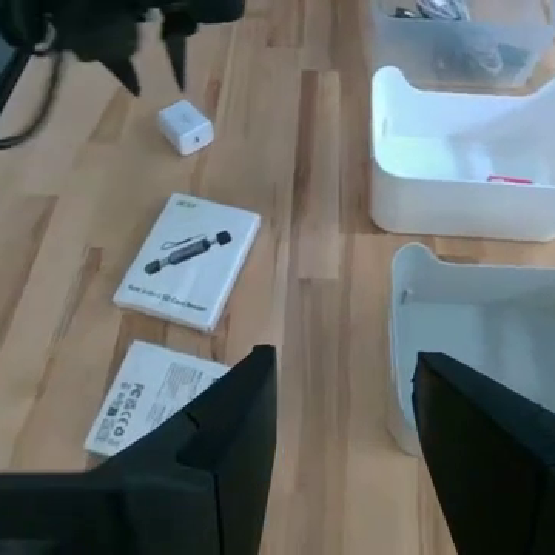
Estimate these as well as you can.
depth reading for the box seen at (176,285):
40.2 centimetres
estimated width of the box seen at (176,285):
8.6 centimetres
